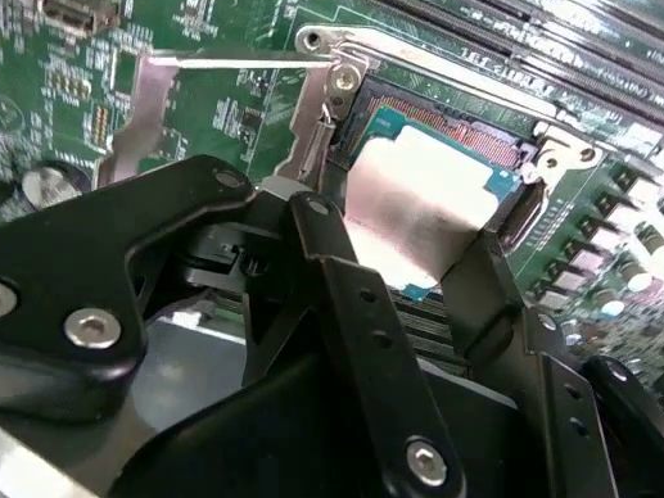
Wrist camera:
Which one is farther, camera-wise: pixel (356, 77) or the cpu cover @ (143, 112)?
Pixel (356, 77)
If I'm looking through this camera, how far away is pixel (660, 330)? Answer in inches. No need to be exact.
Roughly 8 inches
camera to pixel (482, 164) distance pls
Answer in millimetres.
Roughly 142 millimetres
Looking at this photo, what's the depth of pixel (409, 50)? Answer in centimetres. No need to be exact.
Roughly 14 centimetres
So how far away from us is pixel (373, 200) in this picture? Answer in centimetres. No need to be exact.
Roughly 15 centimetres
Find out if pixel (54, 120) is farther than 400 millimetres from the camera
No
